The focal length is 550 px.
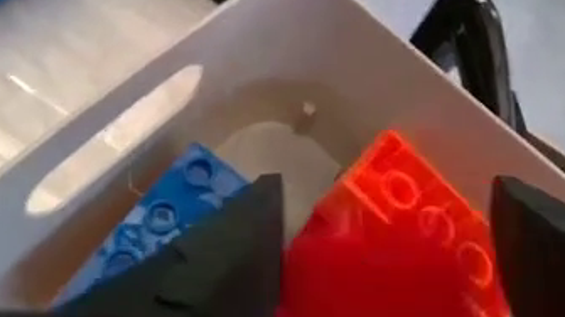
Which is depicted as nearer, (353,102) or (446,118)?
(446,118)

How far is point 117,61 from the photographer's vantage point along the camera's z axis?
226 millimetres

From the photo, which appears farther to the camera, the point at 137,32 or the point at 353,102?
the point at 137,32

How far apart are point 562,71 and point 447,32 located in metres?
1.31

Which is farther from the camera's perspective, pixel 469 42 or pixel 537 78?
pixel 537 78

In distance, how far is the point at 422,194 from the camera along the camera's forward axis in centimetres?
17.2

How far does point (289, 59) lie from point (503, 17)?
4.563ft

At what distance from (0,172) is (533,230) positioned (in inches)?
4.25

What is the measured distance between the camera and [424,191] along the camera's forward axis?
173mm

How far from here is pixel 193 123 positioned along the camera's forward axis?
180mm

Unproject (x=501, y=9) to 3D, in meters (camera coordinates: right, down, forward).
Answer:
(0.589, -0.400, 1.399)

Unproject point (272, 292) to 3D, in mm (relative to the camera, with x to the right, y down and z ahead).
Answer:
(-1, 23, 98)

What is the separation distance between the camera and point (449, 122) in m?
0.16

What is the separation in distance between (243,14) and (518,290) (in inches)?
3.90

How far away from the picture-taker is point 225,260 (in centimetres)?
7.3

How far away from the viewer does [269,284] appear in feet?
0.31

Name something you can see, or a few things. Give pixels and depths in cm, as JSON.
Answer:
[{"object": "red block", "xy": [388, 248], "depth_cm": 16.3}]

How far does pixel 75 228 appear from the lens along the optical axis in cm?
16.1
